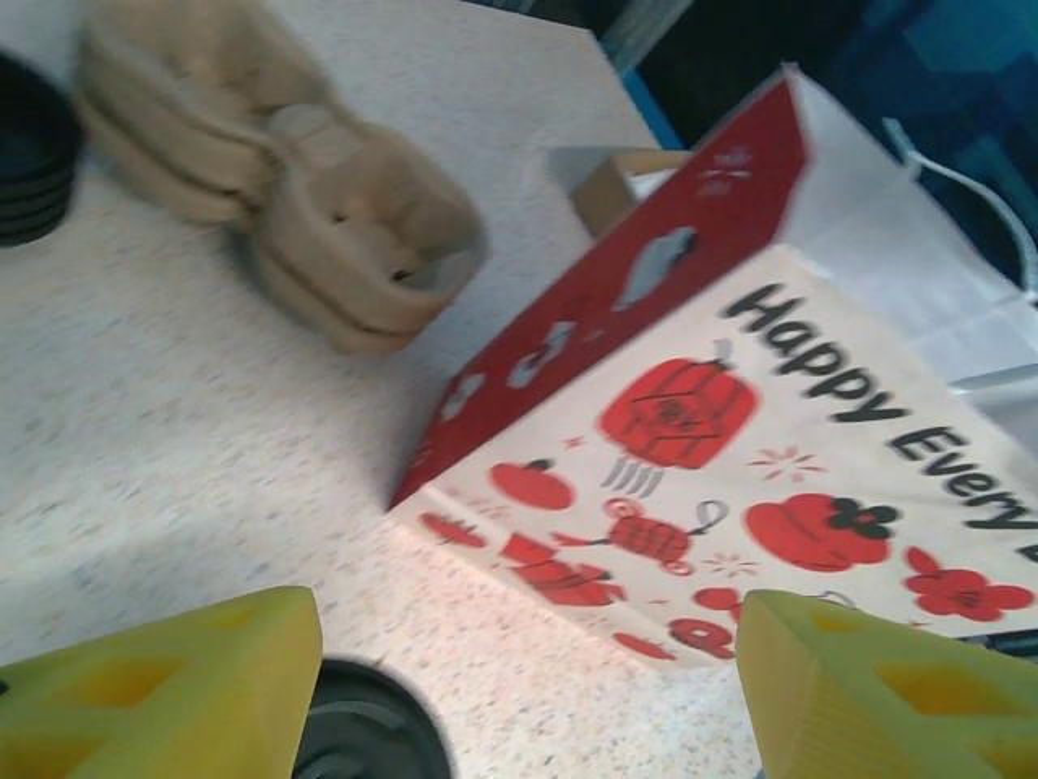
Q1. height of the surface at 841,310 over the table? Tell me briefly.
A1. It's 25.7 centimeters up.

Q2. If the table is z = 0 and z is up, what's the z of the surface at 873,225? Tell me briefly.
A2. It's 24.2 centimeters up.

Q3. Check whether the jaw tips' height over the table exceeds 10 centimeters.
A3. Yep

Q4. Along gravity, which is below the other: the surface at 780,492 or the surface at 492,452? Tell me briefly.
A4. The surface at 492,452 is lower.

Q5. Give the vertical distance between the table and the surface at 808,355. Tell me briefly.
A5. Its height is 24.1 centimeters.

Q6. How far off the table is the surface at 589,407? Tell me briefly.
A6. It's 16.7 centimeters up.

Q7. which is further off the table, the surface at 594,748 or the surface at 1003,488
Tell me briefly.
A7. It's the surface at 1003,488.

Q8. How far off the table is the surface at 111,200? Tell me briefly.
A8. It's 0.0 centimeters up.

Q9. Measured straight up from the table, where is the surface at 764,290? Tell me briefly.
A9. It's 24.7 centimeters up.

